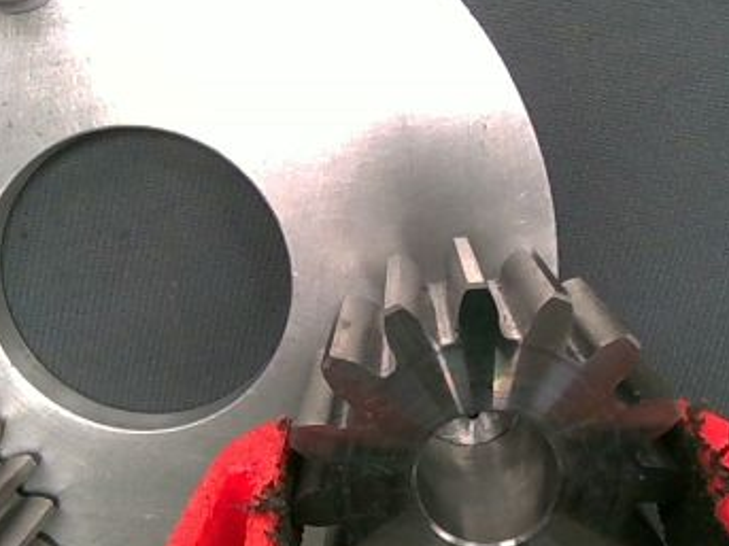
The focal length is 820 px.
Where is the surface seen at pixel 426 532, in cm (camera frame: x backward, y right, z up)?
(-8.8, 0.7, -2.7)

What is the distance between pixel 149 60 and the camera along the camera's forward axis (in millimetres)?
130

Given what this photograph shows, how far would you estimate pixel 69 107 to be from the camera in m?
0.132

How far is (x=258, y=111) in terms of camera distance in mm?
132

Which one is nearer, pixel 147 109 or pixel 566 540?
pixel 566 540

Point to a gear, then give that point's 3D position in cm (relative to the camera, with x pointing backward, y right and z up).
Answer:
[477,451], at (-8.9, 1.2, -1.9)

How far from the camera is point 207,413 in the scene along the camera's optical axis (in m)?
0.145

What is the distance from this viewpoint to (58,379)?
14.7 cm

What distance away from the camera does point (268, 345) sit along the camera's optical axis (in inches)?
5.71

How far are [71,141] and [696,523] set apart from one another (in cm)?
10.9

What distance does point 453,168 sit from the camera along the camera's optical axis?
13.3 centimetres

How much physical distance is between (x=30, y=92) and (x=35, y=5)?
1.4 cm

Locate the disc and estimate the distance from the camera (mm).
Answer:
(341, 124), 132 mm

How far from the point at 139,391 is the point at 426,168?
64 mm

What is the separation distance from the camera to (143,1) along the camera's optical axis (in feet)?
0.420

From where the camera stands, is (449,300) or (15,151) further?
(15,151)

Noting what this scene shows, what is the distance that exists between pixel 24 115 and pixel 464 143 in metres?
0.071

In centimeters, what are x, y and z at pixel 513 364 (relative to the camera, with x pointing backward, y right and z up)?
(-8.4, 1.5, -0.9)
